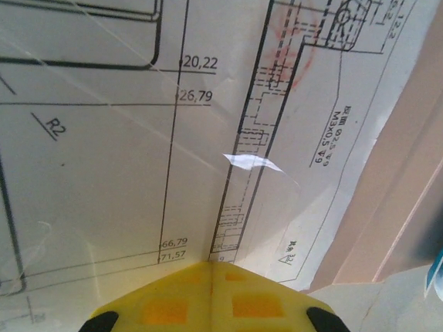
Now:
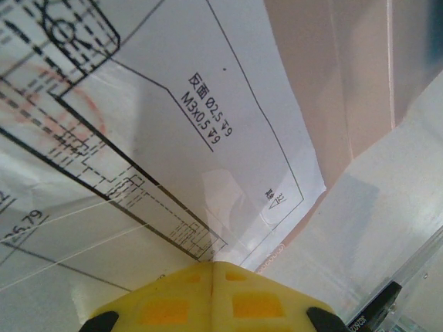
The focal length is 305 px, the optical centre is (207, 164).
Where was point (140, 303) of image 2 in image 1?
on the gripper
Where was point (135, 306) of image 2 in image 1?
on the gripper
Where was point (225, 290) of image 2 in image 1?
on the gripper
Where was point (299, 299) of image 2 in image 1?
on the gripper
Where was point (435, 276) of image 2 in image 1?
out of view
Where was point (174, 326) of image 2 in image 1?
on the gripper
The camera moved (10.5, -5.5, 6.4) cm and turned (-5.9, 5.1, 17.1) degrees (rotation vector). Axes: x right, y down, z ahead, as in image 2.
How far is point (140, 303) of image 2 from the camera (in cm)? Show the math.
Same point in image 1: it moves with the camera, so can't triangulate
Estimated depth ~ 6.8 cm
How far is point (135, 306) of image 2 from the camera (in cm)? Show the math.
Same point in image 1: it moves with the camera, so can't triangulate
Estimated depth ~ 6.6 cm
